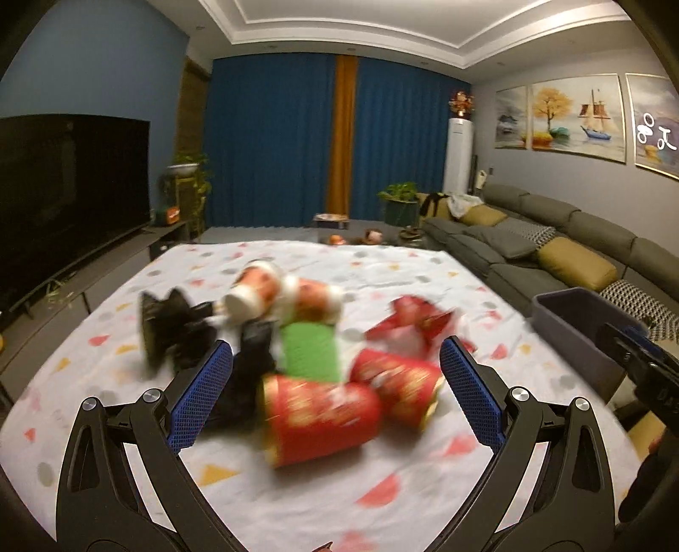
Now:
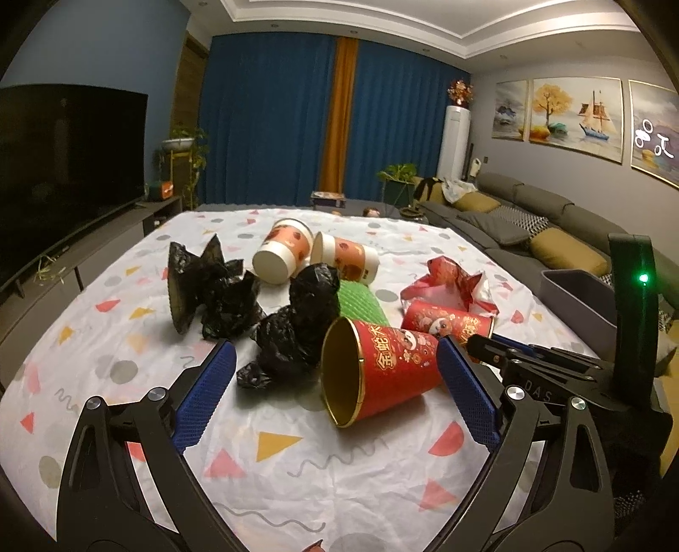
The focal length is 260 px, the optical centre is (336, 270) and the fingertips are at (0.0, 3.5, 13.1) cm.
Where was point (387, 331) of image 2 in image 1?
[313, 387]
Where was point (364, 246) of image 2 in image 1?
[330, 286]
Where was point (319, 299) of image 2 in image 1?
[253, 354]
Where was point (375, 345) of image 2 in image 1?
[293, 403]
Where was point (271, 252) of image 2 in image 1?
[238, 295]
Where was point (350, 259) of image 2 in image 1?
[311, 302]
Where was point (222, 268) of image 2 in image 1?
[188, 313]
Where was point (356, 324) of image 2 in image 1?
[280, 381]
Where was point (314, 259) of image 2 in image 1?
[279, 301]
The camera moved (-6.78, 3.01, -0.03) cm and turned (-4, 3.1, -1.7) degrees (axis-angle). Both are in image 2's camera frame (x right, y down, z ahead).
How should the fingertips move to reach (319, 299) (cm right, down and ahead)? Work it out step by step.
In image 1: (253, 354)
Lens distortion: too large to triangulate
Depth ≈ 19.4 cm
Right of the camera = (x - centre x) × depth / focal length = (319 - 336) × 19.4 / 260 = -1.3 cm
Down from the camera = (y - centre y) × depth / focal length = (299 - 270) × 19.4 / 260 = 2.2 cm
Offset = (right, down, depth) - fingertips = (-1.3, 2.2, 19.4) - (0.0, 3.5, 13.1) = (-1.3, -1.3, 6.3) cm
Between the fingers? no
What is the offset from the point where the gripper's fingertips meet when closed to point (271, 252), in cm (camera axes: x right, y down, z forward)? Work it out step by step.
In image 1: (238, 295)
Lens distortion: too large to triangulate
Depth ≈ 32.0 cm
Right of the camera ≈ -8.3 cm
Down from the camera ≈ -2.4 cm
Offset = (right, down, depth) - fingertips = (-8.3, -2.4, 32.0) - (0.0, 3.5, 13.1) = (-8.3, -5.9, 18.9) cm
Between the fingers? no
